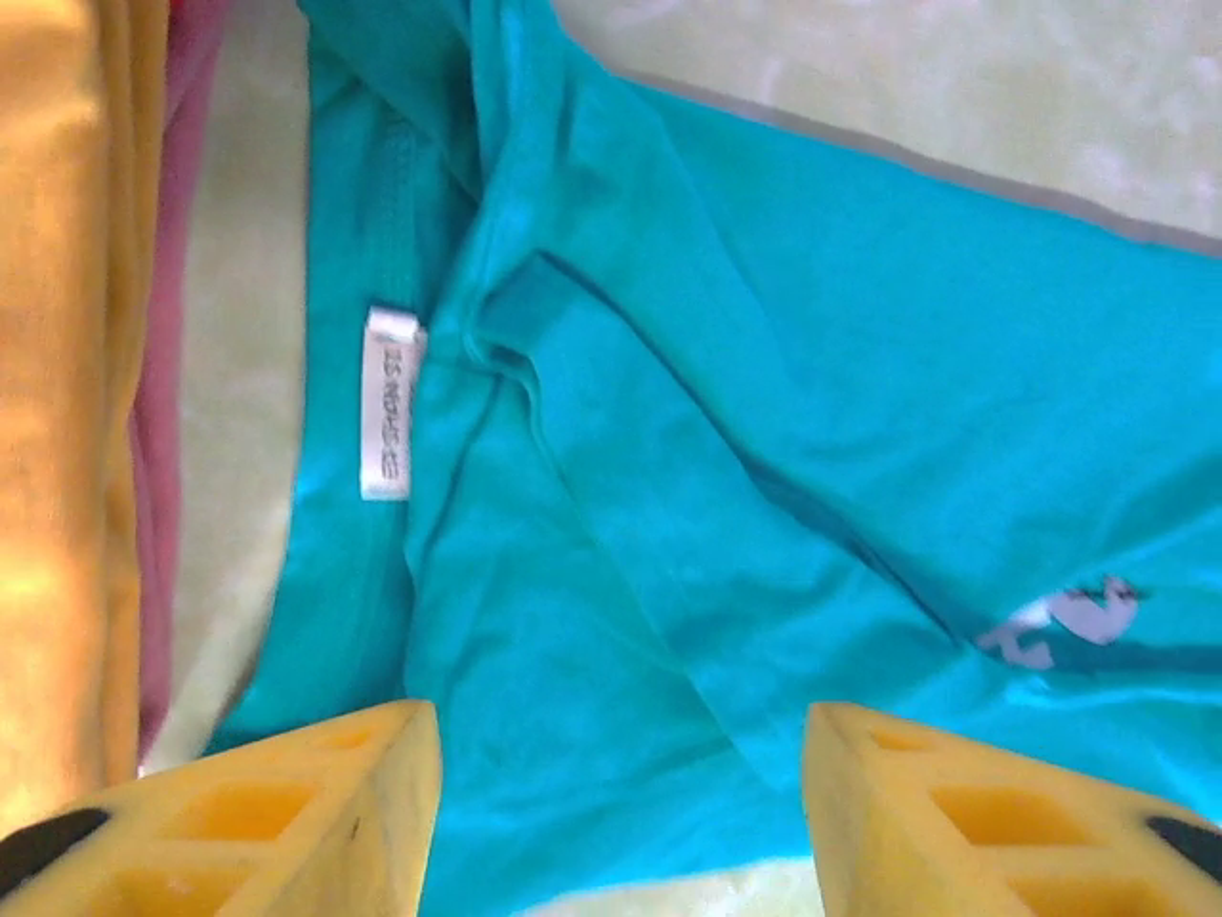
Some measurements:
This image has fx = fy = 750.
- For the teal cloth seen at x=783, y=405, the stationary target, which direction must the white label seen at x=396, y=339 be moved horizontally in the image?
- right
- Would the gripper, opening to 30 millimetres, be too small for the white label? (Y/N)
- N
